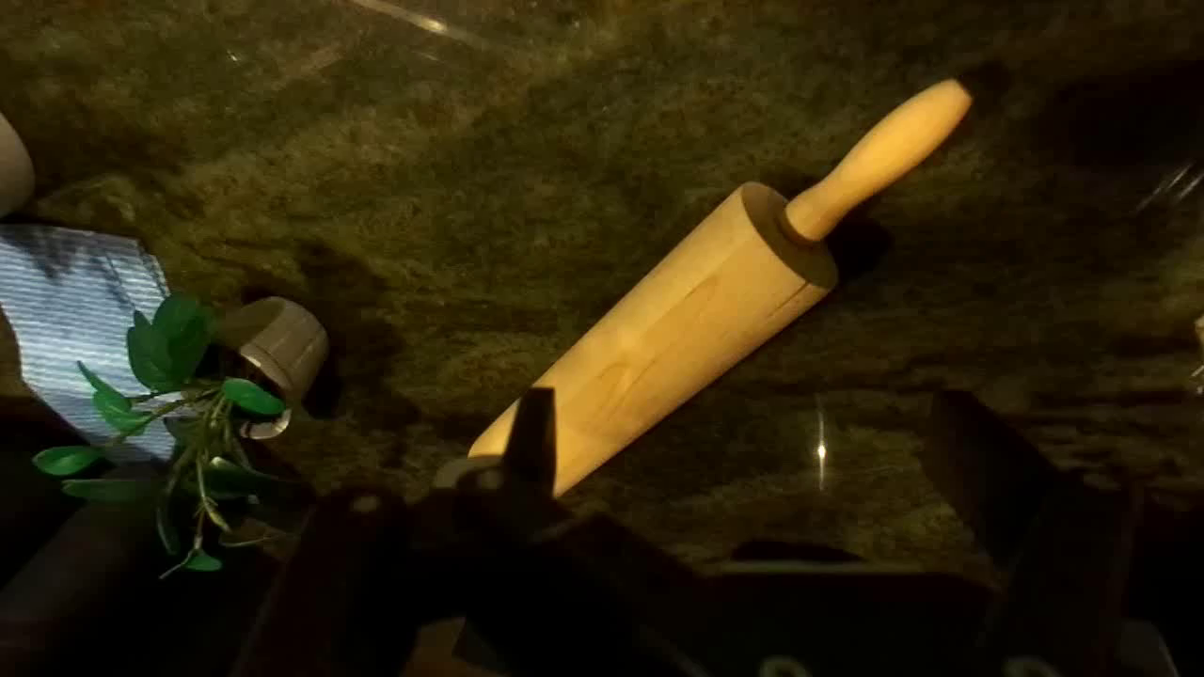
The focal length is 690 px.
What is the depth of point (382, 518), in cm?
10.4
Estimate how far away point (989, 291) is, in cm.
33.9
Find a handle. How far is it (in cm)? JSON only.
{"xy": [905, 137], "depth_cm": 26.7}
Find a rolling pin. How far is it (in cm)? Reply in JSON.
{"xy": [746, 274], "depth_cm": 29.5}
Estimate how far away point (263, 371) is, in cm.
43.5
